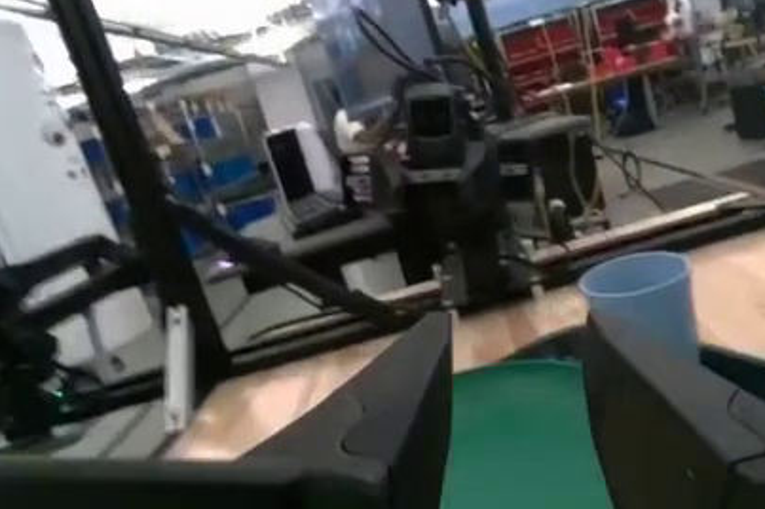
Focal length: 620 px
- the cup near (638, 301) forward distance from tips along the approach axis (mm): 270
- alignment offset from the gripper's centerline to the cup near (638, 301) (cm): right: 11.1, then down: 13.0
